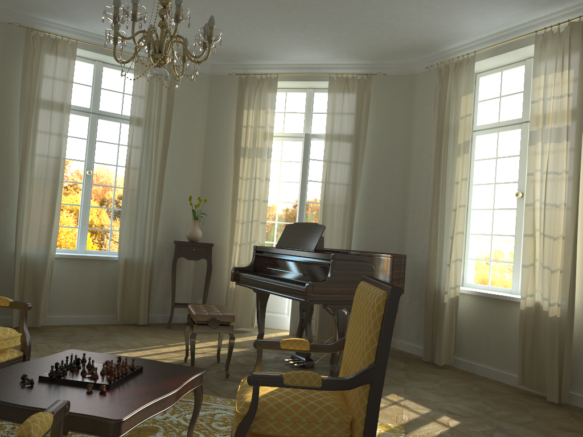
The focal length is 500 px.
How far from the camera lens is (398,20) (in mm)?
5219

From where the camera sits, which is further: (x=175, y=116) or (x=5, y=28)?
(x=175, y=116)

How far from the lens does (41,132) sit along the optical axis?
5.89 m

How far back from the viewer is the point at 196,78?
704 centimetres

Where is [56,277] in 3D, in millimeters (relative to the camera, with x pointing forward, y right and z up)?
(6112, -2850, -713)

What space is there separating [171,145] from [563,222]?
4.81 metres

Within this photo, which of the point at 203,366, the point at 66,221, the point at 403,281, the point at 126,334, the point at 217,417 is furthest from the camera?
the point at 66,221

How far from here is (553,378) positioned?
4.40 meters

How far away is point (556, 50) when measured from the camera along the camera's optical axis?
468cm

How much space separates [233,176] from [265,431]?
4.96m

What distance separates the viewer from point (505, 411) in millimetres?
4086

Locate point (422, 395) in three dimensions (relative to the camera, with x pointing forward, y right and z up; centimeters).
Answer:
(437, 114, -153)

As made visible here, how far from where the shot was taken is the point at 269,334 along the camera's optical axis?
659cm

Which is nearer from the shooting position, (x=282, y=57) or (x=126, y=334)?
(x=126, y=334)

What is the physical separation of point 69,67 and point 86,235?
6.88 ft

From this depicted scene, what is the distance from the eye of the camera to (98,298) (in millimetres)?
6372

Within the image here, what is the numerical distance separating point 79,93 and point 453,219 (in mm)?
4901

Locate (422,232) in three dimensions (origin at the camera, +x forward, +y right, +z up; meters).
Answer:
(6.13, 1.59, -0.17)

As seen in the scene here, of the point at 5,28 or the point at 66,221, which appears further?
the point at 66,221

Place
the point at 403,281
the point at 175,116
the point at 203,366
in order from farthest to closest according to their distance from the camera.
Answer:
the point at 175,116 > the point at 403,281 > the point at 203,366

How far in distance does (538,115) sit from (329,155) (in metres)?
2.48

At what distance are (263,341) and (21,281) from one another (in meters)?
4.29

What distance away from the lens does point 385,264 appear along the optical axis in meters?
4.68
